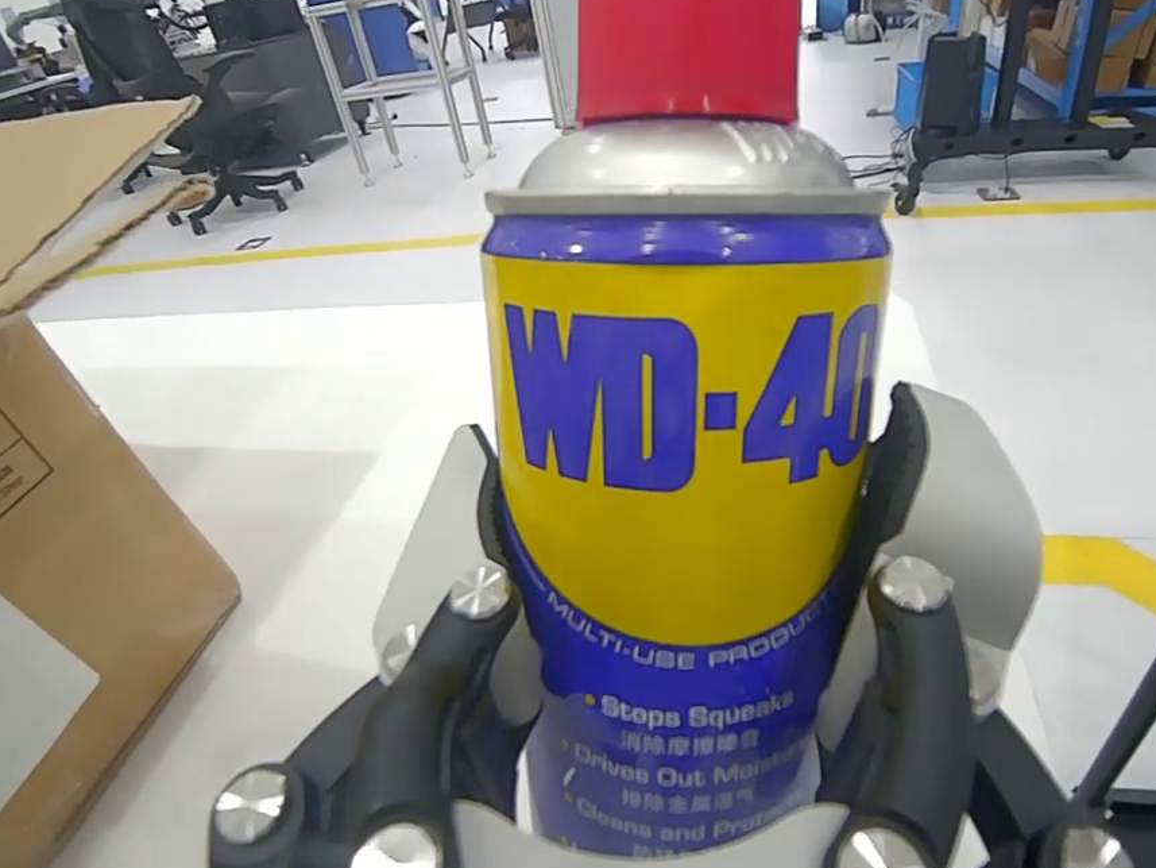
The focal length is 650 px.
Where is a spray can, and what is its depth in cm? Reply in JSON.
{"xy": [685, 270], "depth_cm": 7.6}
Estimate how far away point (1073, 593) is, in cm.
93.9
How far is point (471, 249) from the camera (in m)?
2.360
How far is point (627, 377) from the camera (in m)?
0.080
